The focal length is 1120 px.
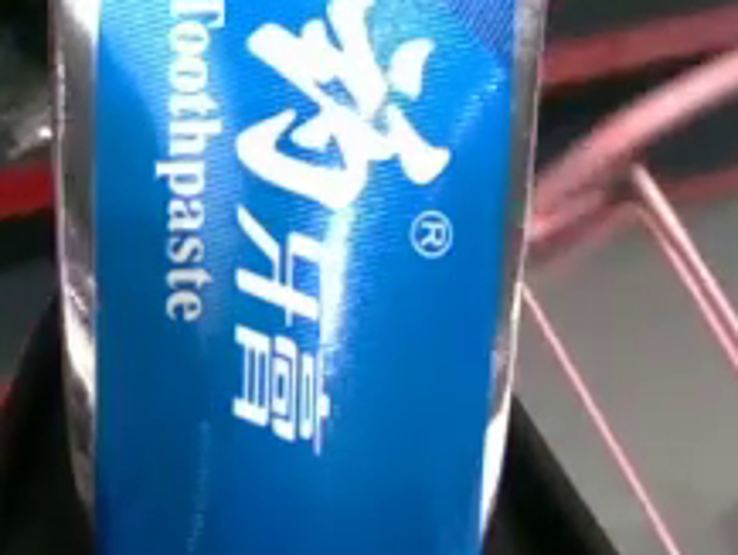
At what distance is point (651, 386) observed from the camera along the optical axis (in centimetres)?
162.5

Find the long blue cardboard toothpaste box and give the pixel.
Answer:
(311,216)

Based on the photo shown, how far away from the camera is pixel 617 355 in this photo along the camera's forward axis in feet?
5.30

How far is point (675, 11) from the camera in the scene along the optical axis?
1177 millimetres

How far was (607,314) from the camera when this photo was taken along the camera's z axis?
1.63 meters
